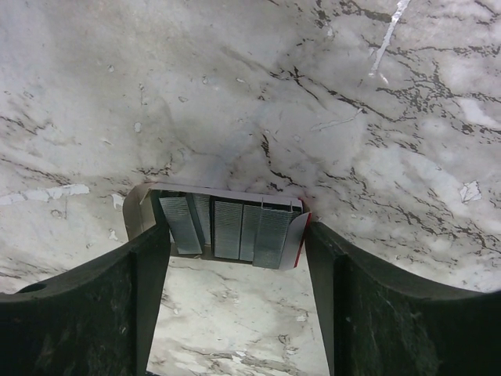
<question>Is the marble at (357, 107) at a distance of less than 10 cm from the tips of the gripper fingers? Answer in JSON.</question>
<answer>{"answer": true}</answer>
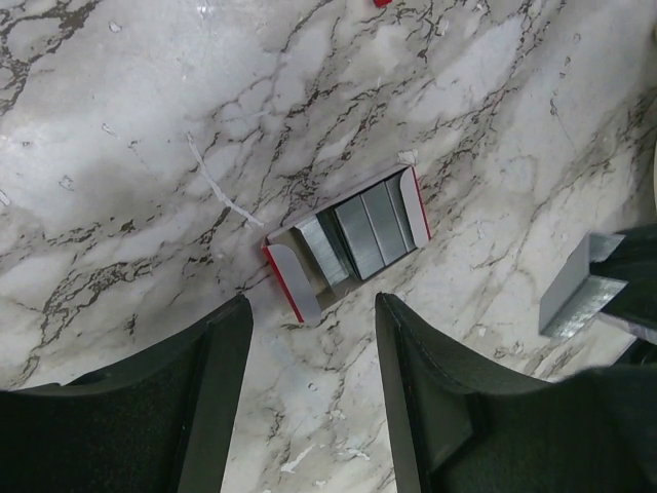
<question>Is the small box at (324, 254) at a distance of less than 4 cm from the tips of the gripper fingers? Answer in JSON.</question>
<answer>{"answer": true}</answer>
